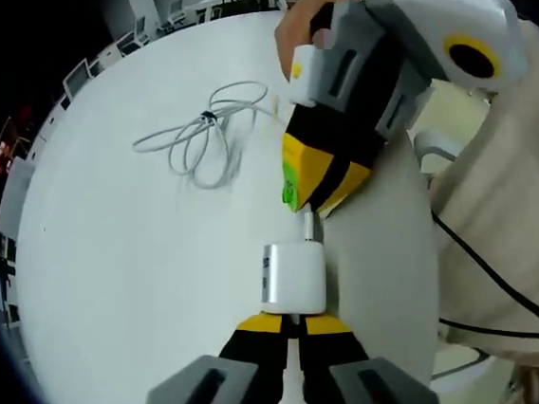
proximity winner the white charger block near (294, 289) vs the green tag	The white charger block.
required jaw opening for the white charger block near (294, 289)	3.3cm.
